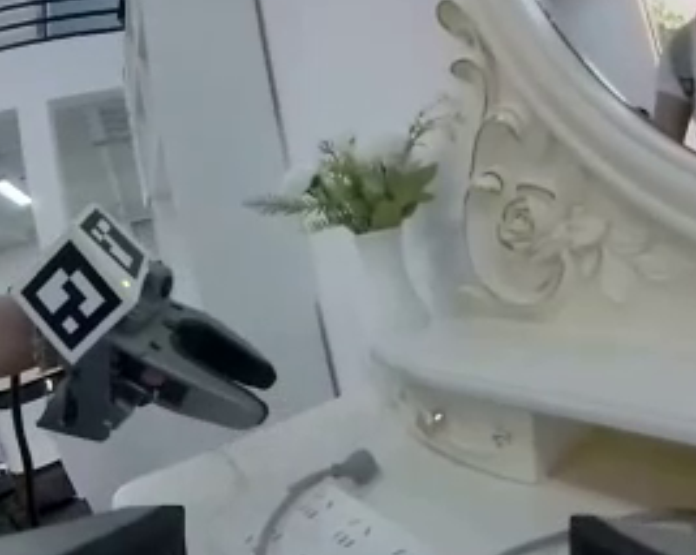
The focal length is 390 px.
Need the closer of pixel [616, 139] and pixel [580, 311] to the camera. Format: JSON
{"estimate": "pixel [616, 139]"}
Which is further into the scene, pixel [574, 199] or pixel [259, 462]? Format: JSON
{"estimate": "pixel [259, 462]"}
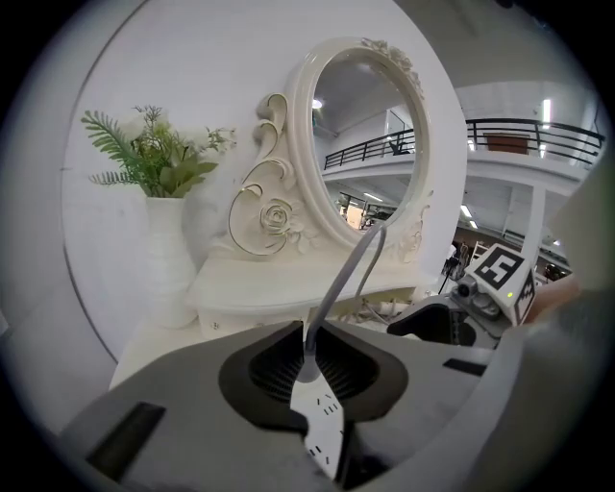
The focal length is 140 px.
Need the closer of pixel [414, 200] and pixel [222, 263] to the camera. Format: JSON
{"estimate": "pixel [222, 263]"}
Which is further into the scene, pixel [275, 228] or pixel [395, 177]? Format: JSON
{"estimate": "pixel [395, 177]"}
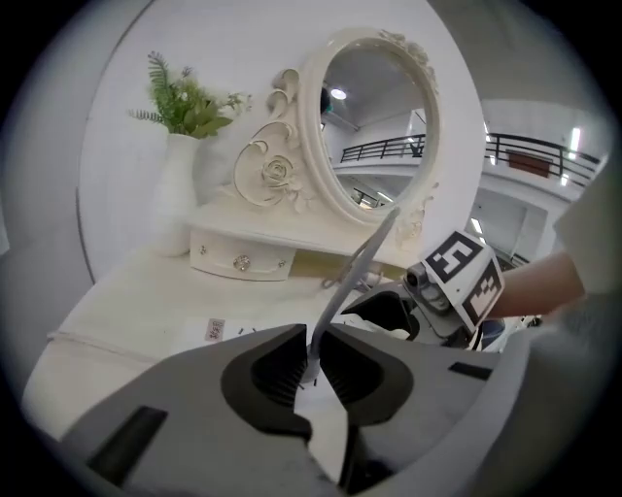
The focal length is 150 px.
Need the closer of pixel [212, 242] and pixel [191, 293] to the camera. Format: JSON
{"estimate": "pixel [191, 293]"}
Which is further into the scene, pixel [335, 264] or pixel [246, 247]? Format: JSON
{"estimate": "pixel [335, 264]"}
